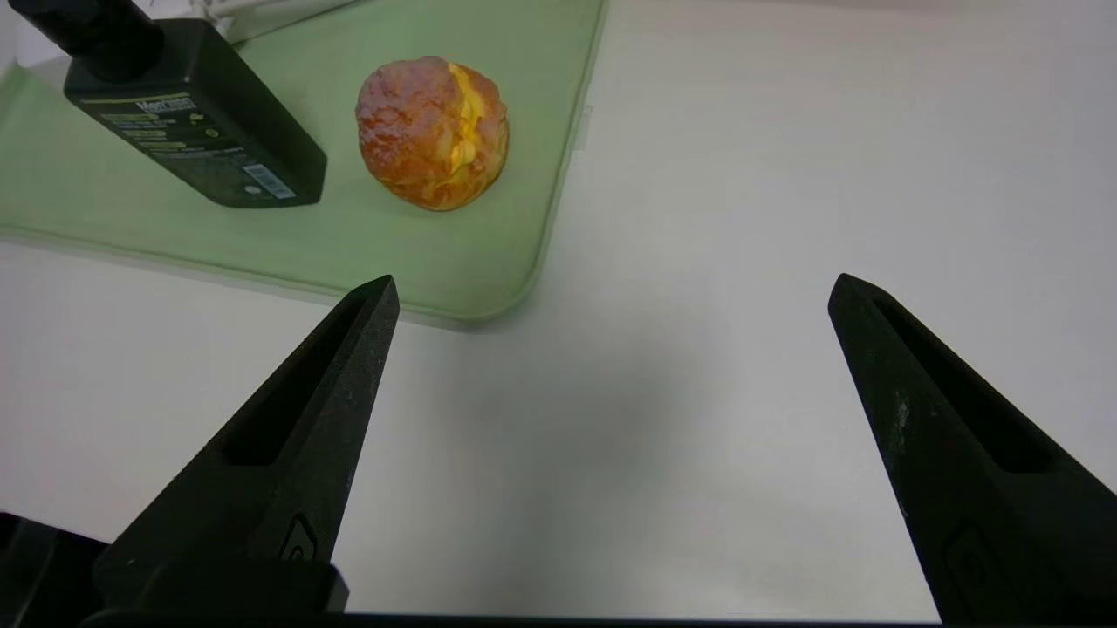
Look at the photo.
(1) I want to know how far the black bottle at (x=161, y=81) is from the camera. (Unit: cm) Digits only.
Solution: 22.5
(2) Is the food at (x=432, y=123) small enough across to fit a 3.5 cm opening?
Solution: no
